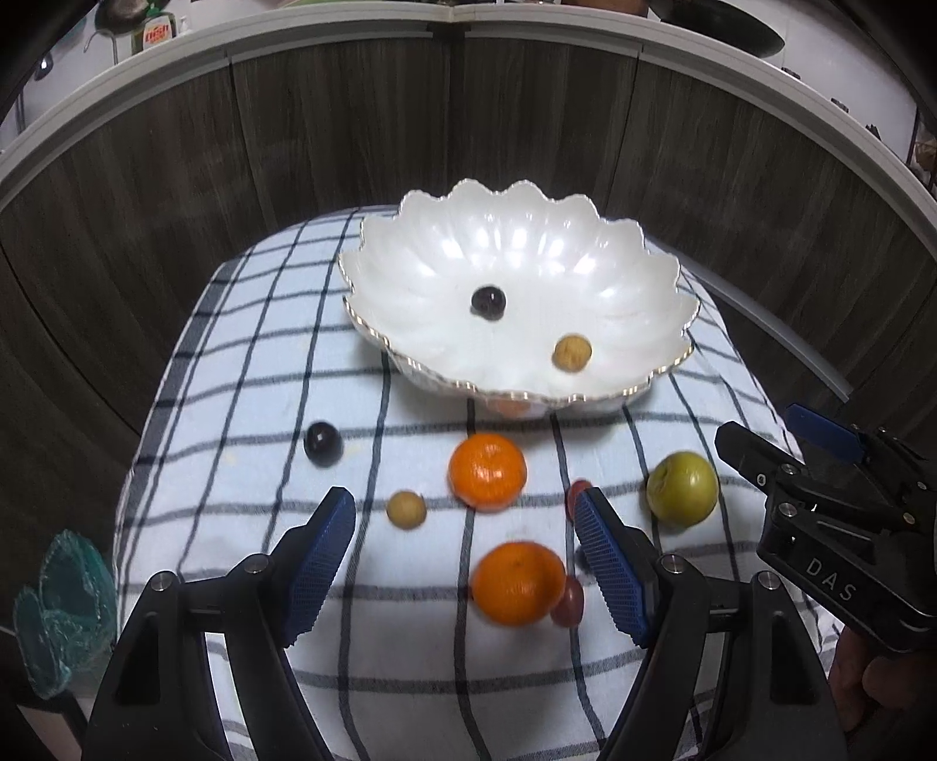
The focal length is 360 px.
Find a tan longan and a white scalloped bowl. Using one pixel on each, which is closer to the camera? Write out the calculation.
Tan longan: pixel (572, 354), depth ≈ 25.5 cm
White scalloped bowl: pixel (410, 276), depth ≈ 31.1 cm
Comparison: 25.5 < 31.1
Closer to the camera: tan longan
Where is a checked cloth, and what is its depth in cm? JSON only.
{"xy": [245, 374], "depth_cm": 25.6}
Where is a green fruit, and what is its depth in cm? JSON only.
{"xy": [683, 487], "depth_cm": 17.1}
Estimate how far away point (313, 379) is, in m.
0.257
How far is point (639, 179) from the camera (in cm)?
45.8
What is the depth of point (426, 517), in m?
0.201
